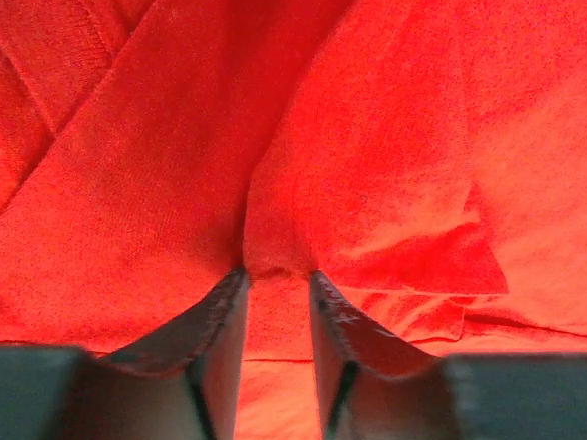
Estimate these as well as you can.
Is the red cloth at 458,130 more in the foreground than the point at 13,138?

no

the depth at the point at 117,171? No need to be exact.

It's roughly 12 centimeters from the lens.

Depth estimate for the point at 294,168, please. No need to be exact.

Close to 13 centimeters.

